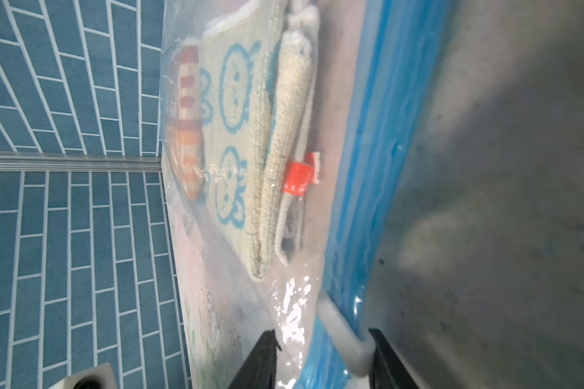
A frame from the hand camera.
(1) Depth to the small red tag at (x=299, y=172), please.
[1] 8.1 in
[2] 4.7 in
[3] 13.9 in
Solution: [2] 4.7 in
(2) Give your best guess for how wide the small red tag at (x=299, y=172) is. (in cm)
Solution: 1.4 cm
